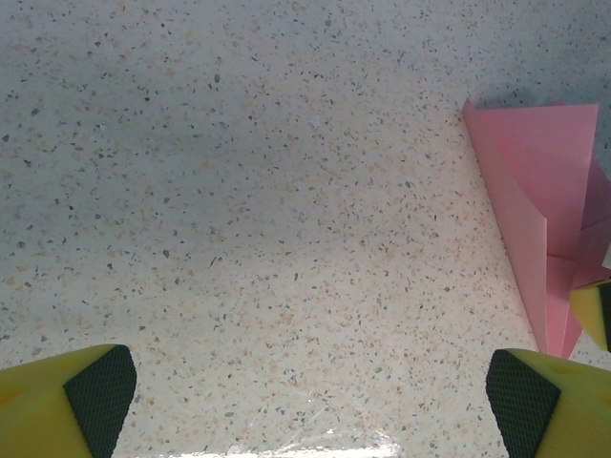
Q: The surface at [338, 72] — depth (meters)? Reply in plain English.
A: I'd say 0.241m.
Q: Give the 3D distance separating the surface at [579, 370] and the surface at [516, 239]. Use meters. Reply in plain English.
A: My estimate is 0.195m.
Q: Which has the lower depth value, the surface at [430, 51] or the surface at [579, 370]? Reply in plain English.
A: Should be the surface at [579, 370].
Q: Depth of the surface at [331, 297] from the viewer (meters)? Reply in plain English.
A: I'd say 0.223m.
